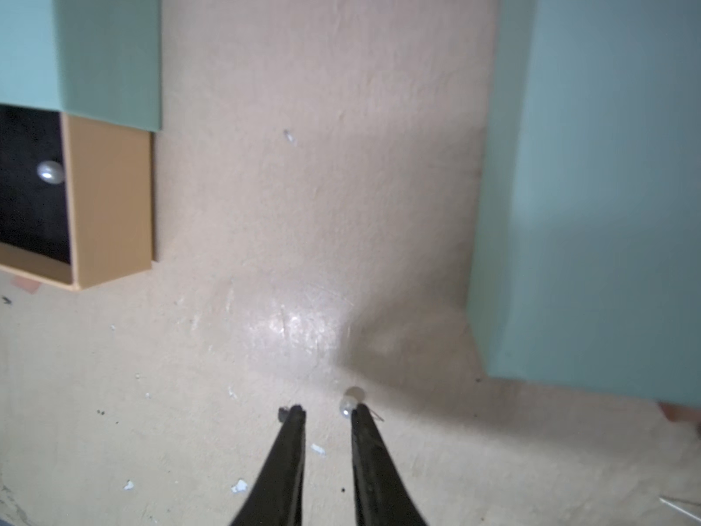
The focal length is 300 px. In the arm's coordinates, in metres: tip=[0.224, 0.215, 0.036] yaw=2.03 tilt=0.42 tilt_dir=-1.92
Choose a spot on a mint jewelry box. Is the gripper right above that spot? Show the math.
Mint jewelry box: at (34, 51)
Spot straight below the gripper: (347, 385)
Gap right in the image ≈ -0.084 m
Gap up in the image ≈ 0.107 m
Image right, in the arm's axes = (cos(yaw), sin(yaw)) = (cos(2.03), sin(2.03)) = (-0.443, 0.896)
Image up, in the arm's axes = (-sin(yaw), cos(yaw)) = (-0.896, -0.443)
Move = gap right × image right + gap up × image up = -0.084 × (-0.443, 0.896) + 0.107 × (-0.896, -0.443) = (-0.059, -0.123) m
Target = tip + move = (0.224, 0.215) + (-0.059, -0.123) = (0.165, 0.092) m
Length of the move = √((-0.059)² + (-0.123)²) = 0.136 m
Lined up (within 0.02 m)? 0.136 ≥ 0.02, so no
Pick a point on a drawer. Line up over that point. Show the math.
Drawer: at (107, 200)
Spot straight below the gripper: (347, 385)
Gap right in the image ≈ -0.083 m
Gap up in the image ≈ 0.069 m
Image right, in the arm's axes = (cos(yaw), sin(yaw)) = (cos(2.03), sin(2.03)) = (-0.443, 0.896)
Image up, in the arm's axes = (-sin(yaw), cos(yaw)) = (-0.896, -0.443)
Move = gap right × image right + gap up × image up = -0.083 × (-0.443, 0.896) + 0.069 × (-0.896, -0.443) = (-0.025, -0.105) m
Target = tip + move = (0.224, 0.215) + (-0.025, -0.105) = (0.199, 0.110) m
Length of the move = √((-0.025)² + (-0.105)²) = 0.108 m
Already lined up (within 0.02 m)? 0.108 ≥ 0.02, so no
